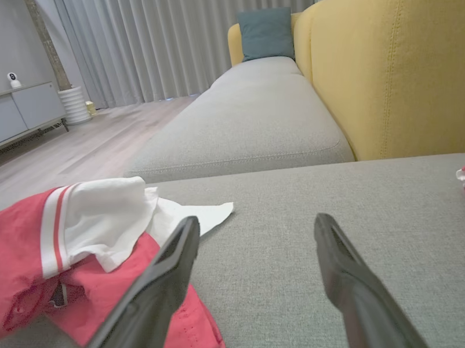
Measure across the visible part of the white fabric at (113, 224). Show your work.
Real span ≈ 18.0 cm
Edge pixels: (41, 232), (230, 213)
Span in pixels = √((230 − 41)² + (232 − 213)²) = 190 px
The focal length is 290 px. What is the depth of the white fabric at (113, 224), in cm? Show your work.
Depth = focal length × real span ÷ span in pixels = 290 × 18.0 ÷ 190 = 27.5 cm
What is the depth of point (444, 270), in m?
0.223
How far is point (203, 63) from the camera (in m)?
3.522
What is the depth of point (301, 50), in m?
1.793
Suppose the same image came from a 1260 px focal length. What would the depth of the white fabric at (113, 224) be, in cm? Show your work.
Depth = focal length × real span ÷ span in pixels = 1260 × 18.0 ÷ 190 = 119.4 cm
